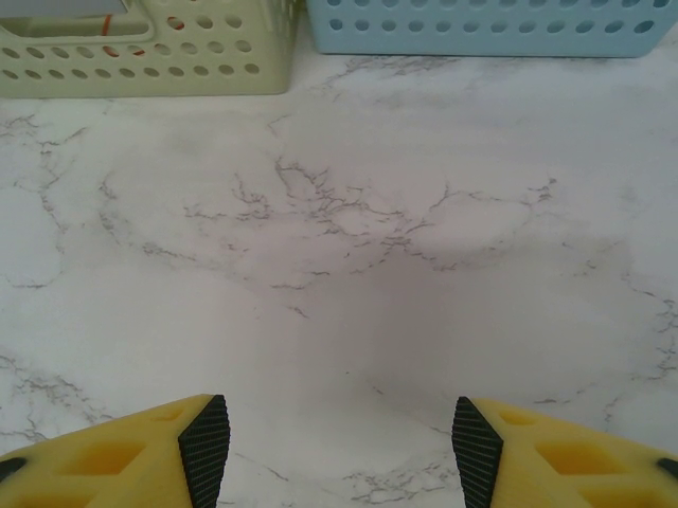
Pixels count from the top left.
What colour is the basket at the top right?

Light blue

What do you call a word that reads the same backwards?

A palindrome

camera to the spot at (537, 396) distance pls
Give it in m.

0.176

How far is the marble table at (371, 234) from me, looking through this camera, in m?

0.211

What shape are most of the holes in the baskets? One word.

Oval

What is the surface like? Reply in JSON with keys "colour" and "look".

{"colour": "white", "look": "marble with grey veins"}

